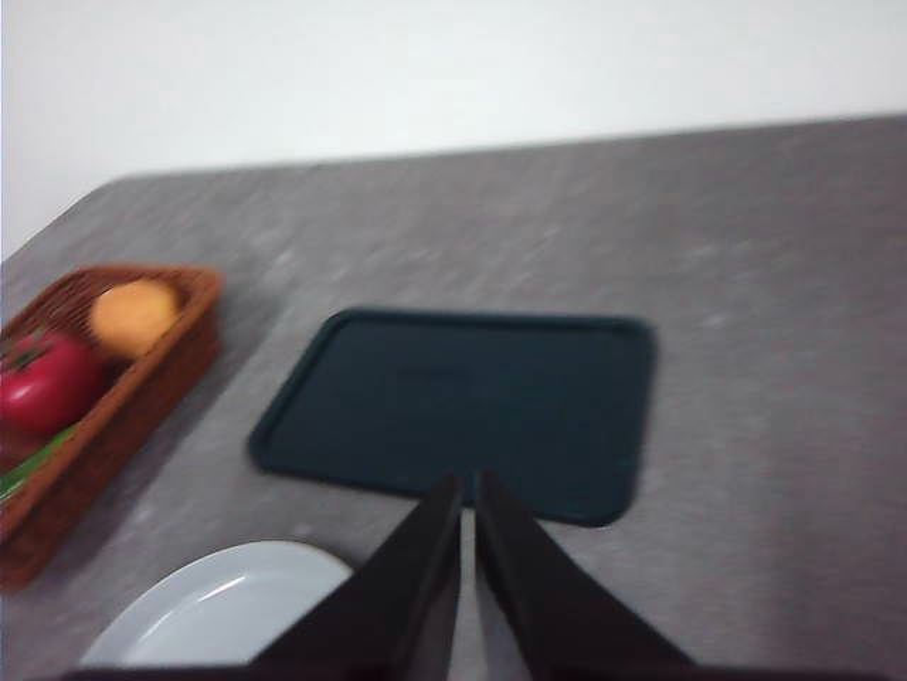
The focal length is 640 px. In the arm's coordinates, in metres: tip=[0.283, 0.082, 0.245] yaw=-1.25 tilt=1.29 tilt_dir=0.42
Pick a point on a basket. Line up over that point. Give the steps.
Basket: at (61, 488)
Going straight down, the gripper lands: below the image
Error right in the image ≈ -0.327 m
Error up in the image ≈ 0.191 m
Image right, in the arm's axes = (cos(yaw), sin(yaw)) = (cos(-1.25), sin(-1.25)) = (0.315, -0.949)
Image up, in the arm's axes = (-sin(yaw), cos(yaw)) = (0.949, 0.315)
Move = error right · image right + error up · image up = -0.327 · (0.315, -0.949) + 0.191 · (0.949, 0.315) = (0.078, 0.370) m
New position = tip + move = (0.283, 0.082) + (0.078, 0.370) = (0.361, 0.452) m
Distance to move = √(0.078² + 0.370²) = 0.378 m
Lined up to begin with (within 0.02 m)? 0.378 ≥ 0.02, so no
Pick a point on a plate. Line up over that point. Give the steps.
Plate: at (218, 610)
Going straight down, the gripper lands: below the image
Error right in the image ≈ -0.206 m
Error up in the image ≈ 0.110 m
Image right, in the arm's axes = (cos(yaw), sin(yaw)) = (cos(-1.25), sin(-1.25)) = (0.315, -0.949)
Image up, in the arm's axes = (-sin(yaw), cos(yaw)) = (0.949, 0.315)
Move = error right · image right + error up · image up = -0.206 · (0.315, -0.949) + 0.110 · (0.949, 0.315) = (0.039, 0.230) m
New position = tip + move = (0.283, 0.082) + (0.039, 0.230) = (0.322, 0.312) m
Distance to move = √(0.039² + 0.230²) = 0.233 m
Lined up to begin with (within 0.02 m)? 0.233 ≥ 0.02, so no
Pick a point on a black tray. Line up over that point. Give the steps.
Black tray: at (398, 397)
Going straight down, the gripper lands: below the image
Error right in the image ≈ -0.111 m
Error up in the image ≈ 0.254 m
Image right, in the arm's axes = (cos(yaw), sin(yaw)) = (cos(-1.25), sin(-1.25)) = (0.315, -0.949)
Image up, in the arm's axes = (-sin(yaw), cos(yaw)) = (0.949, 0.315)
Move = error right · image right + error up · image up = -0.111 · (0.315, -0.949) + 0.254 · (0.949, 0.315) = (0.206, 0.185) m
New position = tip + move = (0.283, 0.082) + (0.206, 0.185) = (0.489, 0.267) m
Distance to move = √(0.206² + 0.185²) = 0.277 m
Lined up to begin with (within 0.02 m)? 0.277 ≥ 0.02, so no
